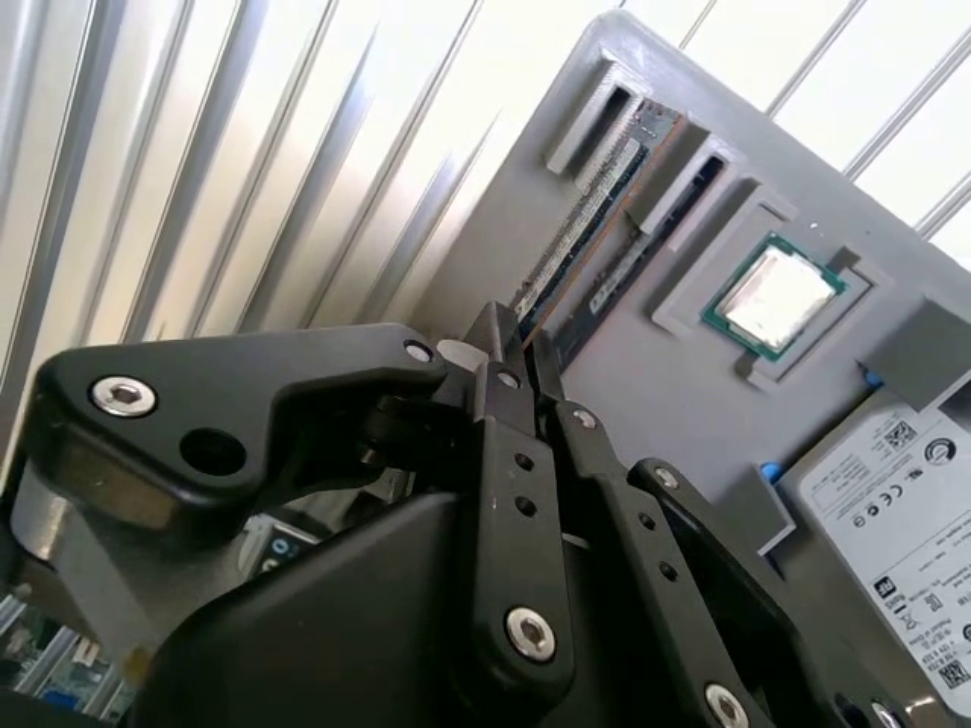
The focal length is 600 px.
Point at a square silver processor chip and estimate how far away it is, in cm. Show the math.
Pixel: (780, 291)
Edges: (744, 335), (809, 261)
Size in the image = √((809 - 744)² + (335 - 261)²) = 98 px
True size ≈ 3.3 cm
Depth = focal length · true size / size in the image = 600 · 3.3 / 98 = 20.2 cm
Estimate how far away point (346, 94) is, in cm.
20.2
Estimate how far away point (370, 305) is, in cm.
23.7
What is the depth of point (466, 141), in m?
0.207
